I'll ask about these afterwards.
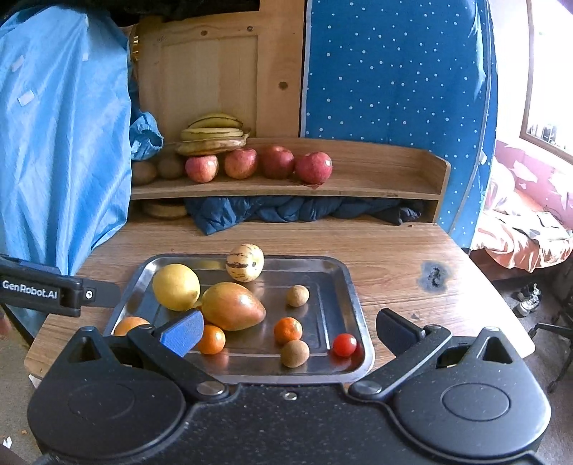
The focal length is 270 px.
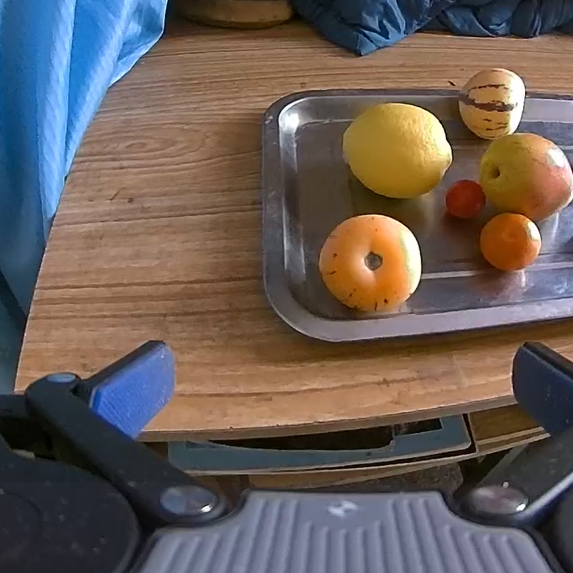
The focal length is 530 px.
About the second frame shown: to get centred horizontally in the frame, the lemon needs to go left.
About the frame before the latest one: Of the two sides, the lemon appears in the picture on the left.
